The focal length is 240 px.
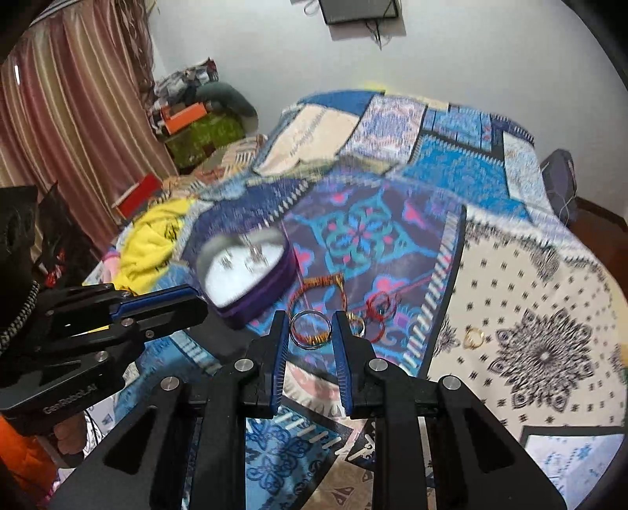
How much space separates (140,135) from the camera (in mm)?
1323

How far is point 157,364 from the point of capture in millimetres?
194

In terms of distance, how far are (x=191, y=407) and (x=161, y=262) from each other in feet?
1.585

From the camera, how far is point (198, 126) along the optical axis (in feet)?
4.206

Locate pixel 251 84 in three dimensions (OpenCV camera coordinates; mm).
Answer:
(-384, -1221, 1335)

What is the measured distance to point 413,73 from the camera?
0.915m

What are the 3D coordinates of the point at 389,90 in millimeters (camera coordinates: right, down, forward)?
(464, -953, 1058)

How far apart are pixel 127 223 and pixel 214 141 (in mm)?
832

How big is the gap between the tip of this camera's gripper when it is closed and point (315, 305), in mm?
85

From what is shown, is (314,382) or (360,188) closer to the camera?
(314,382)

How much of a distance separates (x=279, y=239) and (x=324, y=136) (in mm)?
447

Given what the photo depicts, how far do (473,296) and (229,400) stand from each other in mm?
212

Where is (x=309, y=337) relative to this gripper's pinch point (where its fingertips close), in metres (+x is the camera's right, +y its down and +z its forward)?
(0.002, 0.028, 0.066)

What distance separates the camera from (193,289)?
5.43 inches

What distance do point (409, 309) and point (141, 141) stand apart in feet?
6.515

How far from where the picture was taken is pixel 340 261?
9.29 inches

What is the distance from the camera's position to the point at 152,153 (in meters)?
1.433

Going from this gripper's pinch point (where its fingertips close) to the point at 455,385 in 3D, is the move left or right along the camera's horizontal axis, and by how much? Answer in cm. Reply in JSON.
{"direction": "right", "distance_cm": 4.8}

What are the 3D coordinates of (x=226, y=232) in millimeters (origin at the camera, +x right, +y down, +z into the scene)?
(-104, -36, 302)

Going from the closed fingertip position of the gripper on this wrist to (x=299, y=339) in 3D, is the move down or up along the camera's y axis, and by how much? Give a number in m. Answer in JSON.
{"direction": "down", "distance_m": 0.030}

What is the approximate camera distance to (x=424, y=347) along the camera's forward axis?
0.172 meters

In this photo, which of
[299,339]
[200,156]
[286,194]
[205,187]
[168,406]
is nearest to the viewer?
[168,406]

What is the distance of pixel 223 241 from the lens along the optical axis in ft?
0.842

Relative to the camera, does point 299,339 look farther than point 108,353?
Yes

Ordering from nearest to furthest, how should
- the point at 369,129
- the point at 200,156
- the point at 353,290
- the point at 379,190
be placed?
the point at 353,290 → the point at 379,190 → the point at 369,129 → the point at 200,156

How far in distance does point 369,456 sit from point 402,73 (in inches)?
58.41
